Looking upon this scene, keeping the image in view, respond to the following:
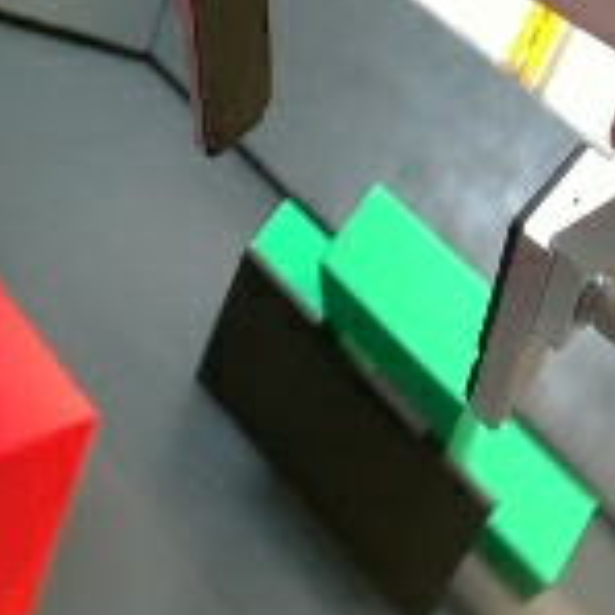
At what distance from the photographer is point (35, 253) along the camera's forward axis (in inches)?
10.77

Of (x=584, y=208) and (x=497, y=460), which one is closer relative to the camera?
(x=584, y=208)

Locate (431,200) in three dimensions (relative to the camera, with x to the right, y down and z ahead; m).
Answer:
(0.096, -0.062, 0.507)

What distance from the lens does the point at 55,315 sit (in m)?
0.25

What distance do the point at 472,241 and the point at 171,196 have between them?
0.750ft

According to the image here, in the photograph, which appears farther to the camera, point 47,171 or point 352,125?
point 352,125

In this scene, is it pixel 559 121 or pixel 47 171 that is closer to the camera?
pixel 47 171

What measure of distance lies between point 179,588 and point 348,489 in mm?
76

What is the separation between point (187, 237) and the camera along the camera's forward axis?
36.8cm

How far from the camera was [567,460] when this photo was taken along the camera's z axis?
0.43 m

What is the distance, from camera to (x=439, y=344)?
0.20 metres

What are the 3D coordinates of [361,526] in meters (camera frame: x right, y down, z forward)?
(0.020, 0.062, 0.240)

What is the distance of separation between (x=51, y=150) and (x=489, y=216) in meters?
0.32

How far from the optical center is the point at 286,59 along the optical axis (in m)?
0.56

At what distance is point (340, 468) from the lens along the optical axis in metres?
0.24

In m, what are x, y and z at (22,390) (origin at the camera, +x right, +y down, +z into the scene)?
(-0.057, 0.012, 0.128)

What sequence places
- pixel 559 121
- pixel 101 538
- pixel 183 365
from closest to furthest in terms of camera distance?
pixel 101 538
pixel 183 365
pixel 559 121

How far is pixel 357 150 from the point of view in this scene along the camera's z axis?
0.53m

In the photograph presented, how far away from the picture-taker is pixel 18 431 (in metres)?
0.12

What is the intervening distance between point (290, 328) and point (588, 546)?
0.763 ft

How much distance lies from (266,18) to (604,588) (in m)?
0.31

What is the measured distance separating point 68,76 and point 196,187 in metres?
0.11

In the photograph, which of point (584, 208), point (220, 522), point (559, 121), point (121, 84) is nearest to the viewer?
point (584, 208)
